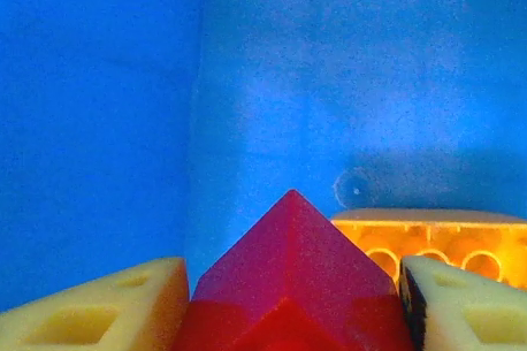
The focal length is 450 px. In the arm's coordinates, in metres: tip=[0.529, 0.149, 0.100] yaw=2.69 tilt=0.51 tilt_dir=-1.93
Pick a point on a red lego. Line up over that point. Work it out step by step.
Red lego: at (293, 308)
Going straight down, the gripper lands at: (289, 282)
Offset right in the image: about 0.001 m
Offset up in the image: about 0.006 m (measured in the arm's xy plane; from this camera angle, the point appears below the landing spot)
Image right, in the arm's axes = (cos(yaw), sin(yaw)) = (cos(2.69), sin(2.69)) = (-0.900, 0.436)
Image up, in the arm's axes = (-sin(yaw), cos(yaw)) = (-0.436, -0.900)
Move = offset right * image right + offset up * image up = 0.001 * (-0.900, 0.436) + 0.006 * (-0.436, -0.900) = (-0.004, -0.005) m
Target = tip + move = (0.529, 0.149) + (-0.004, -0.005) = (0.525, 0.144) m
Length of the move = sqrt((-0.004)^2 + (-0.005)^2) = 0.006 m
Lined up already (within 0.02 m)? 0.006 < 0.02, so yes
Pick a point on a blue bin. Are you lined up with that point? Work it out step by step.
Blue bin: at (181, 29)
Going straight down, the gripper lands at: (289, 282)
Offset right in the image: about -0.037 m
Offset up in the image: about 0.065 m
Image right, in the arm's axes = (cos(yaw), sin(yaw)) = (cos(2.69), sin(2.69)) = (-0.900, 0.436)
Image up, in the arm's axes = (-sin(yaw), cos(yaw)) = (-0.436, -0.900)
Move = offset right * image right + offset up * image up = -0.037 * (-0.900, 0.436) + 0.065 * (-0.436, -0.900) = (0.005, -0.075) m
Target = tip + move = (0.529, 0.149) + (0.005, -0.075) = (0.534, 0.074) m
Length of the move = sqrt(0.005^2 + (-0.075)^2) = 0.075 m
Lined up (within 0.02 m)? 0.075 >= 0.02, so no
